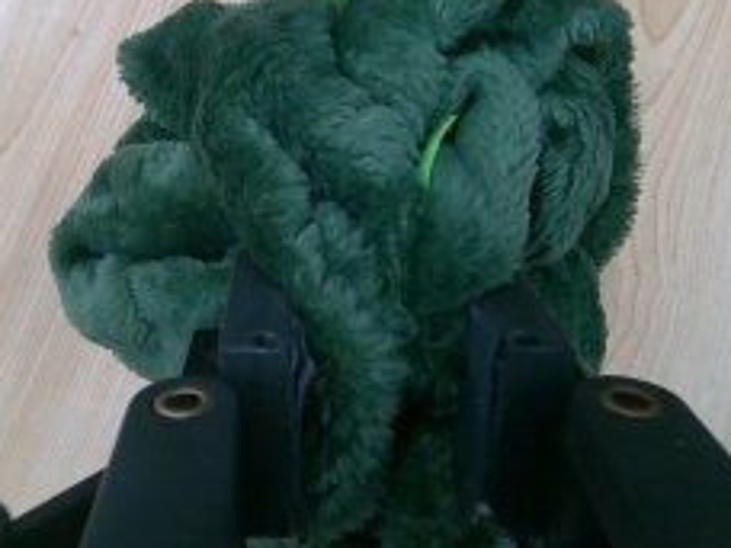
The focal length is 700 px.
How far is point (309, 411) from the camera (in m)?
0.09
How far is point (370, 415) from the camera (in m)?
0.09
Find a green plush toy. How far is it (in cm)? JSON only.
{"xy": [379, 136], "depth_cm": 7.7}
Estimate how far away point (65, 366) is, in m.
0.25
